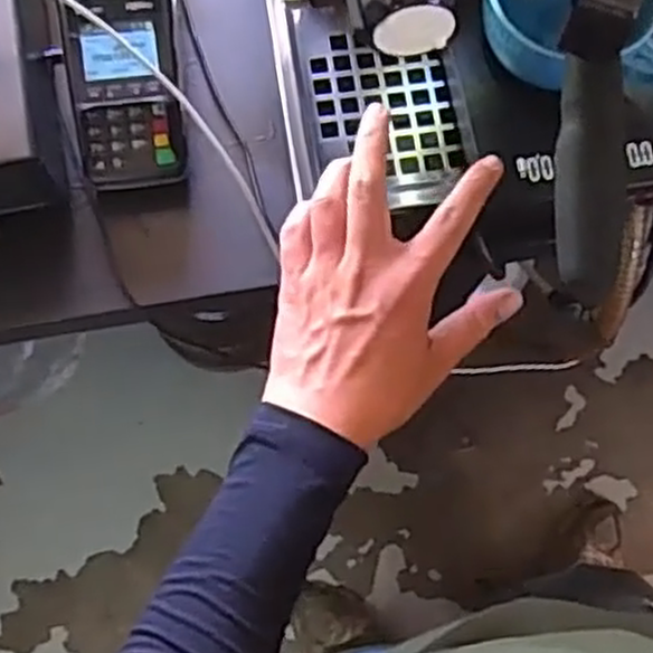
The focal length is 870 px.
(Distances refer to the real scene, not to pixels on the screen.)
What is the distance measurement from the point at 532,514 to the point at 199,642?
119.2cm

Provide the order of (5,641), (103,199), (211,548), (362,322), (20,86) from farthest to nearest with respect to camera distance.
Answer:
(5,641) → (103,199) → (20,86) → (362,322) → (211,548)

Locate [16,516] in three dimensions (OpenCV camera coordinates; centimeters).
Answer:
(-52.5, 32.0, 149.1)

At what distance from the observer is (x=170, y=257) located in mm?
626

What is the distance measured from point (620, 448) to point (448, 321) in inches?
45.26

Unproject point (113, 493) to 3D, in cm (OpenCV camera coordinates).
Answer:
(-36.5, 28.6, 150.9)

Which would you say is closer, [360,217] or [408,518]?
[360,217]

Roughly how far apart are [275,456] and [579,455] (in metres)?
1.207

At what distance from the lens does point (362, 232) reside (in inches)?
18.20

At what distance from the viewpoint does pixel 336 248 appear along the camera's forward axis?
47.3cm

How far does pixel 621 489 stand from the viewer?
1.510 meters

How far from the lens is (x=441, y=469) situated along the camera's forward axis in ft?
4.967

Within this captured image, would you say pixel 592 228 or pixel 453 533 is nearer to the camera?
pixel 592 228

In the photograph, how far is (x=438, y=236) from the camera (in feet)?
1.524

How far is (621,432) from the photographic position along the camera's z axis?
153.6cm

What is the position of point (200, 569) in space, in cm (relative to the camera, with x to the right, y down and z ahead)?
(-5.8, 11.2, 40.8)

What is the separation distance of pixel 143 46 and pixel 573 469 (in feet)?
3.806

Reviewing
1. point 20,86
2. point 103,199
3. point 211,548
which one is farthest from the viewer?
point 103,199

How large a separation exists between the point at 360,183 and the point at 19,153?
0.217m

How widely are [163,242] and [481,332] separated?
9.88 inches

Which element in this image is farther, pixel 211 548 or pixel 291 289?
pixel 291 289

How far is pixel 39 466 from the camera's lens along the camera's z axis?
4.940 ft

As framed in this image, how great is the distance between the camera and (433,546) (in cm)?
148.7
